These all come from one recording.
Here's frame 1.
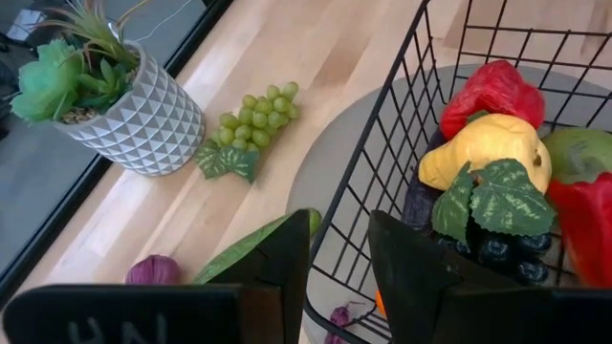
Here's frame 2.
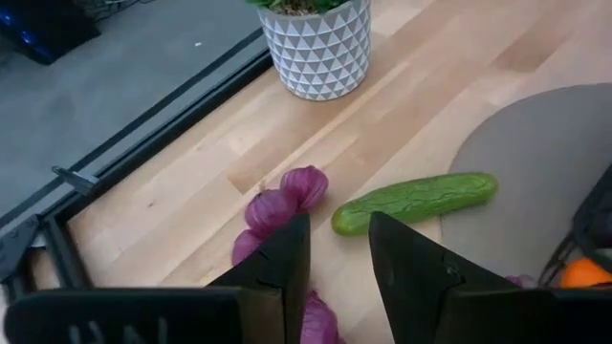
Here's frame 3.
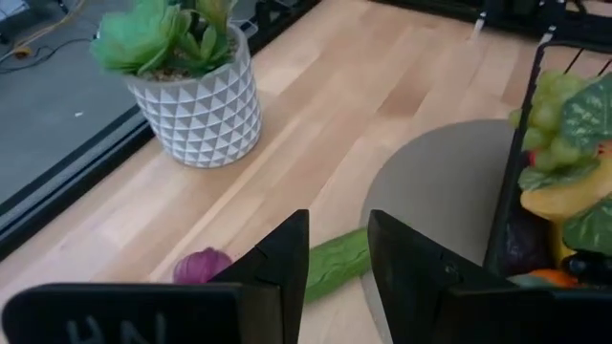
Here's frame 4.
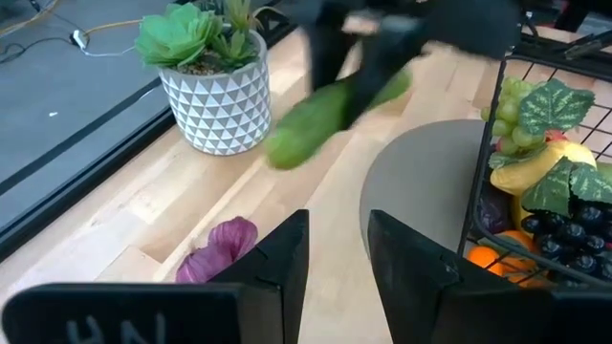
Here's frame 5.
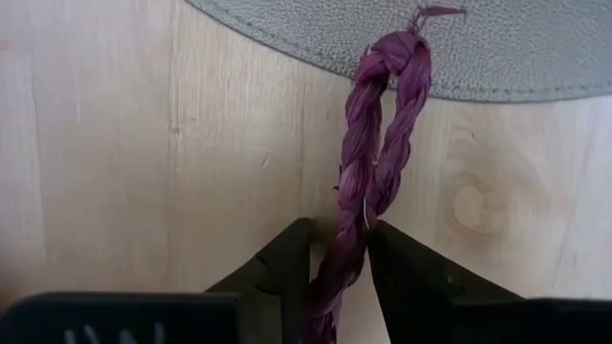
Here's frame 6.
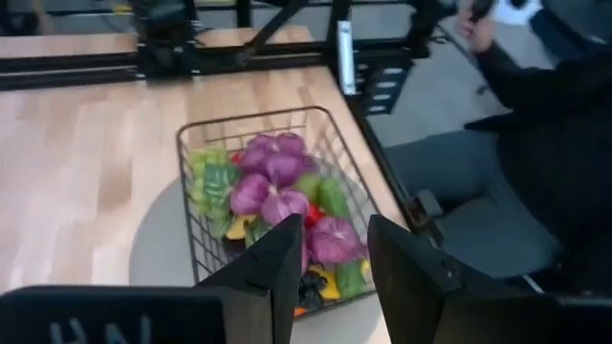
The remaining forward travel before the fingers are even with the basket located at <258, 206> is 220 mm.
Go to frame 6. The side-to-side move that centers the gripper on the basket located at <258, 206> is 67 mm to the left.
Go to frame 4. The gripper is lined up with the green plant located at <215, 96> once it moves 118 mm to the left and 19 mm up.
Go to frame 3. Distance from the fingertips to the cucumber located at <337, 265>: 179 mm.
